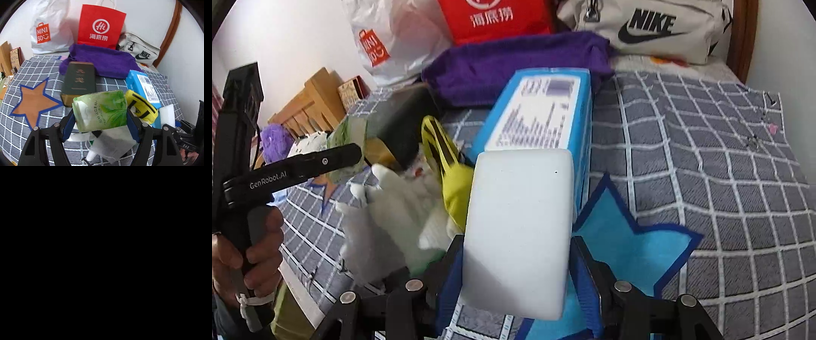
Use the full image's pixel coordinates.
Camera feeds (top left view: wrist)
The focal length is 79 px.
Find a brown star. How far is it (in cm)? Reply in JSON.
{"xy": [34, 100], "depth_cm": 16.6}
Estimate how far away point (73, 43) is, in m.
0.37
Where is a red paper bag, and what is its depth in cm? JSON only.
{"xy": [100, 25], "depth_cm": 30.1}
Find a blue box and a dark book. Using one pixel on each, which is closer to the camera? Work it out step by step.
Blue box: pixel (142, 85), depth ≈ 22.6 cm
Dark book: pixel (79, 81), depth ≈ 17.1 cm
Compare the depths: 17.1 < 22.6
Closer to the camera: dark book
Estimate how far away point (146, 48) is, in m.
0.41
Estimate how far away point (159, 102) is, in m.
0.20
